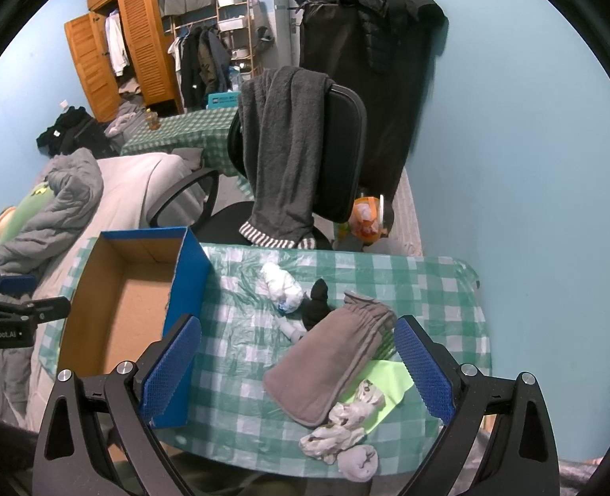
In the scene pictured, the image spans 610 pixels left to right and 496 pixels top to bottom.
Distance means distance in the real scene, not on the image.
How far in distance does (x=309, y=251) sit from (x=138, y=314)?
361mm

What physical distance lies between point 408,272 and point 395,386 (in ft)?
0.688

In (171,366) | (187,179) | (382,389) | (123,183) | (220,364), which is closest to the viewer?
(171,366)

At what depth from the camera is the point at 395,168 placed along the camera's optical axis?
1.075 metres

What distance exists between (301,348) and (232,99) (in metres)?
2.038

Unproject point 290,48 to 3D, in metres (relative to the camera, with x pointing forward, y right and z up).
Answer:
(2.060, -0.138, 2.220)

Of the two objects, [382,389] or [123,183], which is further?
[123,183]

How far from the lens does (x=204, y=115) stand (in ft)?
5.161

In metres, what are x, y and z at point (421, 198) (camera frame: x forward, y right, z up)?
(0.831, 0.438, 0.185)

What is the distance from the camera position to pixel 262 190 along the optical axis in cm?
74.2

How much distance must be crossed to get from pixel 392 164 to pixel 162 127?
5.704 feet

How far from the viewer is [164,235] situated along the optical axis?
36.4 centimetres

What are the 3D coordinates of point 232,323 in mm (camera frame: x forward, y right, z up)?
(381, -120, -125)

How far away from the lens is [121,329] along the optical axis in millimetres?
361

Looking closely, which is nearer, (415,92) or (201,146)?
(415,92)

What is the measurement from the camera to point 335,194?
23.83 inches

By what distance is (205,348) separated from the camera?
355 millimetres

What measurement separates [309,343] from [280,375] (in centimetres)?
6.4

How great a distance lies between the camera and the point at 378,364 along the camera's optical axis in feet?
1.063

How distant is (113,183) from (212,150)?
712 millimetres

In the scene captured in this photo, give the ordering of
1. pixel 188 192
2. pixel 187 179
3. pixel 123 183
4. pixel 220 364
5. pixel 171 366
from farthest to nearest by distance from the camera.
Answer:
pixel 188 192 > pixel 123 183 > pixel 187 179 > pixel 220 364 > pixel 171 366

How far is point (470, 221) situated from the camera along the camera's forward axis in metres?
0.474
